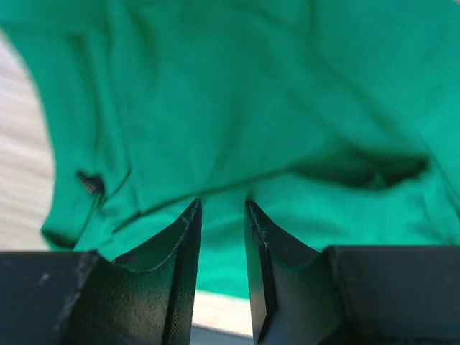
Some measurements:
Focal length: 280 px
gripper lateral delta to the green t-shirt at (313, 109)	37 mm to the right
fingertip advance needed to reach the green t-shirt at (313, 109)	10 mm
